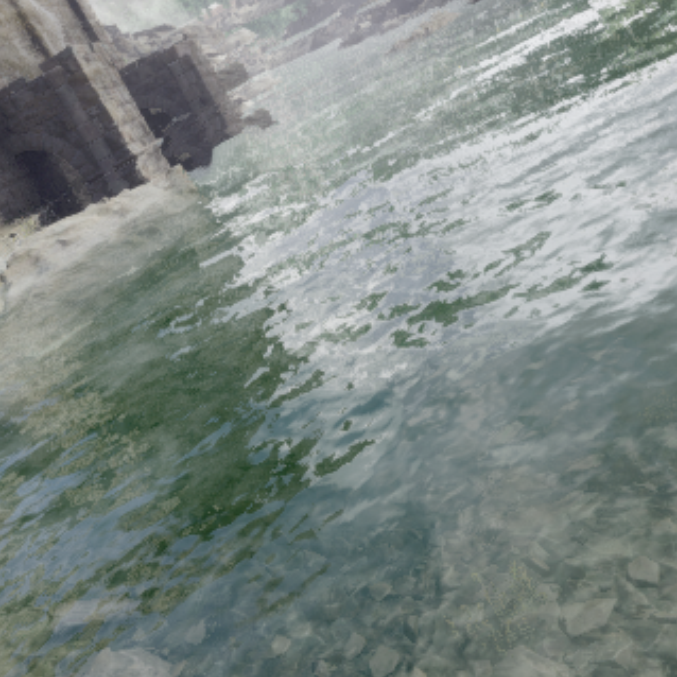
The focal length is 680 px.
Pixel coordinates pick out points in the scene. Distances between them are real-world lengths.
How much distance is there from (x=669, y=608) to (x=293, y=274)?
18.7 feet

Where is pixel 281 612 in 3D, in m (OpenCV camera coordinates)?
(-0.28, 1.34, 3.23)

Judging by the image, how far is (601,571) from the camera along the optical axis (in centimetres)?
282

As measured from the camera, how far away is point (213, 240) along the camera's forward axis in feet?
27.2

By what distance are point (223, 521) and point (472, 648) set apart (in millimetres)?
1825

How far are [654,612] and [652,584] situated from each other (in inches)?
6.3

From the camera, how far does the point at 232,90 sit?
30.3 metres

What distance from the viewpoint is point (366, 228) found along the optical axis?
7.41 meters

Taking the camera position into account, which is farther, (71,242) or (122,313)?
(71,242)

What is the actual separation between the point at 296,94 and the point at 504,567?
25.8 meters

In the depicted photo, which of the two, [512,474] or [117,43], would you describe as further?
[117,43]

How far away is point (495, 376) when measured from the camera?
15.0ft

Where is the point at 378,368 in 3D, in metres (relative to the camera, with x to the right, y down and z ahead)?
(0.30, 0.24, 5.15)

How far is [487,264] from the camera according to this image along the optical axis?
20.5ft

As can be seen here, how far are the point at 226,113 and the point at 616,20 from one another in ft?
60.5

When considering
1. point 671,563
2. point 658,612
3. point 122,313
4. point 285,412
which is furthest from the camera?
point 122,313

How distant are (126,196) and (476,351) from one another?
318 inches

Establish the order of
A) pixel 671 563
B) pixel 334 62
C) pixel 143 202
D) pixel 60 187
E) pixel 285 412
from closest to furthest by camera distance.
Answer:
pixel 671 563 → pixel 285 412 → pixel 143 202 → pixel 60 187 → pixel 334 62

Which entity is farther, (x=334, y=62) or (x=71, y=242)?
(x=334, y=62)

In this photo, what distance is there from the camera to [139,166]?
63.4 feet

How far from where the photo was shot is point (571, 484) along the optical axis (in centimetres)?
338

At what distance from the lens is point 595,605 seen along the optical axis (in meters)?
2.67

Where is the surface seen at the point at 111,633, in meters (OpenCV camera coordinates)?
(-1.20, 1.56, 3.45)
